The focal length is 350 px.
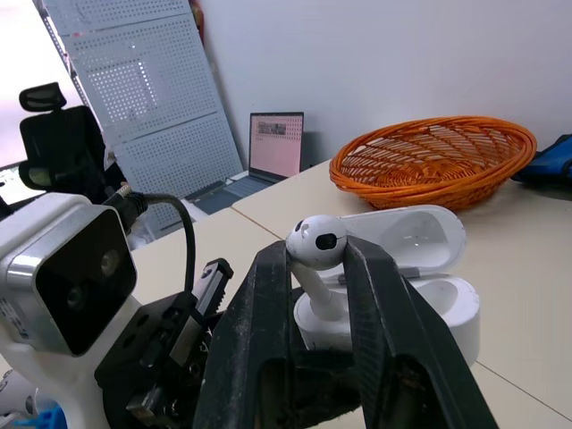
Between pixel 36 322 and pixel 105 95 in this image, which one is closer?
pixel 36 322

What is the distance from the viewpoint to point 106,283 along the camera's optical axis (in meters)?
0.13

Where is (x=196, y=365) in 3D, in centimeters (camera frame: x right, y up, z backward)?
(-3.8, -6.2, -14.4)

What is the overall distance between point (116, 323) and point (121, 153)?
1.39m

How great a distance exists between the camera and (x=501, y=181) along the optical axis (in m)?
0.46

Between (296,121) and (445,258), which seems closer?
(445,258)

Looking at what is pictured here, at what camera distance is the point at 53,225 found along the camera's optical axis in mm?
123

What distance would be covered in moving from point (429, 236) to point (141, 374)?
0.11m

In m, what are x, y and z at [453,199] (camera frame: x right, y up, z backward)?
(0.212, 0.020, -0.444)

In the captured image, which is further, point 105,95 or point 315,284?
point 105,95

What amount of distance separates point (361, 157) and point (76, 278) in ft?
1.91

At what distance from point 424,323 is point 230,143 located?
152.4 centimetres

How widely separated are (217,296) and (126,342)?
0.157 feet

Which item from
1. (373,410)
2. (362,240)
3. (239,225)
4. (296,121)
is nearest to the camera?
(373,410)

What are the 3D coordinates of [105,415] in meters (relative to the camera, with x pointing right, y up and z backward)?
(-0.071, -0.078, -0.134)

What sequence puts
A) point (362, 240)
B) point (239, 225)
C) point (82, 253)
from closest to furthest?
point (362, 240), point (82, 253), point (239, 225)

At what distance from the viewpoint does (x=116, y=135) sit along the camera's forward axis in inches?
52.74

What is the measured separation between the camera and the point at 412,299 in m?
0.07

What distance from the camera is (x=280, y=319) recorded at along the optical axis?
0.214ft

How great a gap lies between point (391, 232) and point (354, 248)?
1.54 inches

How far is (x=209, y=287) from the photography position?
174mm

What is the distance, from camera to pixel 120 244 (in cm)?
14.2

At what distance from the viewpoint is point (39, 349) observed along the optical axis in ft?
0.39
